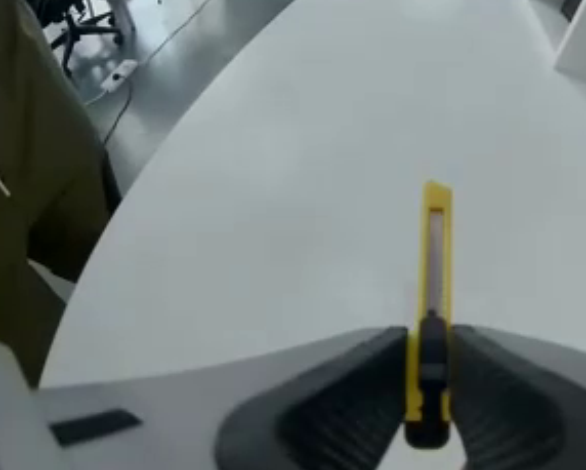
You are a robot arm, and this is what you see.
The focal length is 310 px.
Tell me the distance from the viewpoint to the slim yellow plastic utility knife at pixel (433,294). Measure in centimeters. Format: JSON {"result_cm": 11.4}
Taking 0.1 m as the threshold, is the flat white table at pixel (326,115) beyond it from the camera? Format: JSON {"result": true}
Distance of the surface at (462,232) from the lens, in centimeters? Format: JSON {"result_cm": 17.9}
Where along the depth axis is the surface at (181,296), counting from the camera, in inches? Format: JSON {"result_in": 7.6}
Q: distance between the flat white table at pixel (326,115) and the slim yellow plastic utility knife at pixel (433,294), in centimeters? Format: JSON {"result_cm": 17.9}
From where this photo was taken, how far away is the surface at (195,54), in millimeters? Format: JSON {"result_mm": 1595}
